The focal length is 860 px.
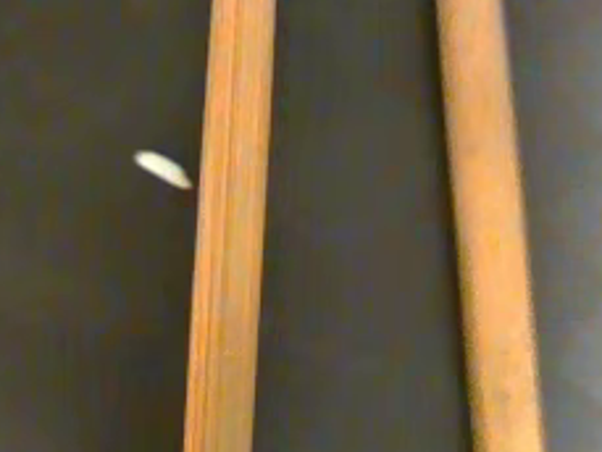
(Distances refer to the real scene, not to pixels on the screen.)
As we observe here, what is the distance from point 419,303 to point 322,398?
0.016 meters

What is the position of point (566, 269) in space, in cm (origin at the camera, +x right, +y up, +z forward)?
(3.2, -0.6, 10.8)

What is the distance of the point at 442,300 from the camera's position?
10.6cm

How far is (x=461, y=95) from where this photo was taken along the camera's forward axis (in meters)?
0.104

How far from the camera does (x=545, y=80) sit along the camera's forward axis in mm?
108

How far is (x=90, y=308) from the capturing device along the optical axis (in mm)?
102

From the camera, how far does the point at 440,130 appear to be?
0.106 m

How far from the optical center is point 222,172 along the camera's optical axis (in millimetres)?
102

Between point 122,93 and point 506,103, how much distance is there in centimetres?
4.5

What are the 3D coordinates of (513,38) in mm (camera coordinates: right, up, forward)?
(25, 22, 108)

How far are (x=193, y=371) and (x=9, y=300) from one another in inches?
0.95

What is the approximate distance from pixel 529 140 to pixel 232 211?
0.121 ft

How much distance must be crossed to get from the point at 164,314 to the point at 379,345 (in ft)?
0.087

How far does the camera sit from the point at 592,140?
109 millimetres

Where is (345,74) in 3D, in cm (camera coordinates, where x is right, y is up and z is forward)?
(0.5, 1.8, 10.5)

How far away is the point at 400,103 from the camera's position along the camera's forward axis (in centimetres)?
10.6

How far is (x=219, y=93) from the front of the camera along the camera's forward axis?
10.2cm

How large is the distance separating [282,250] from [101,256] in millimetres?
22
